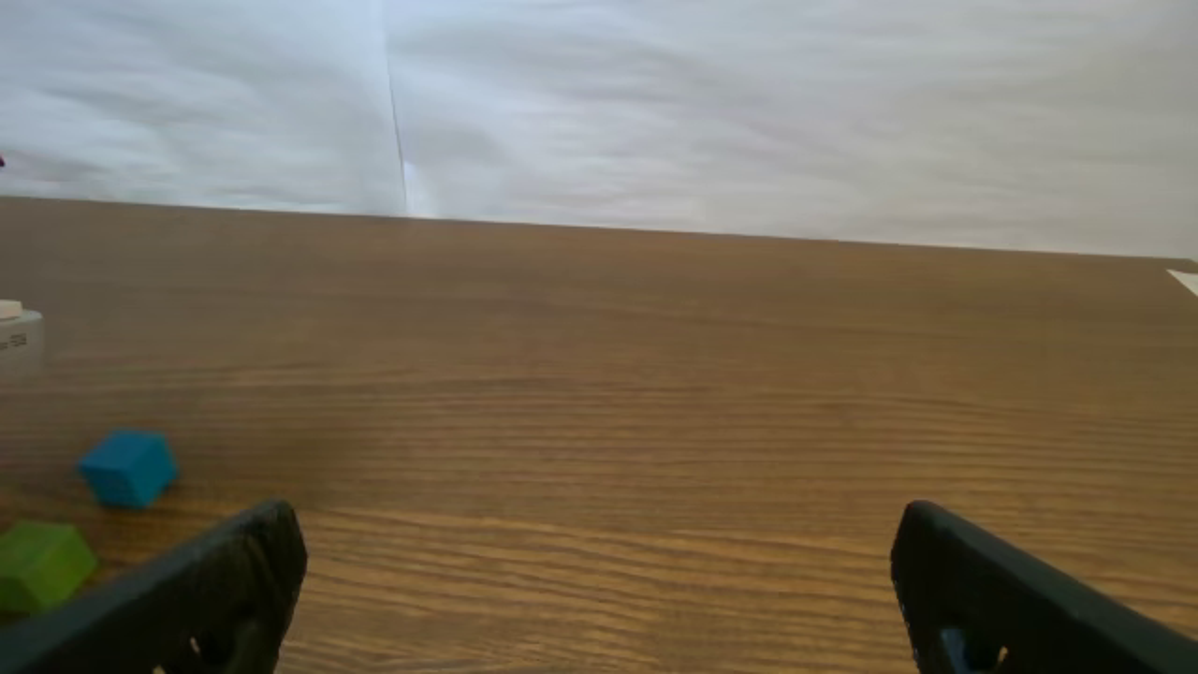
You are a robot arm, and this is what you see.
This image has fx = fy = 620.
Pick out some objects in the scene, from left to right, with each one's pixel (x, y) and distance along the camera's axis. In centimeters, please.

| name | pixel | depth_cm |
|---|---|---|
| green cube | [42, 564] | 25.2 |
| blue cube | [128, 468] | 30.3 |

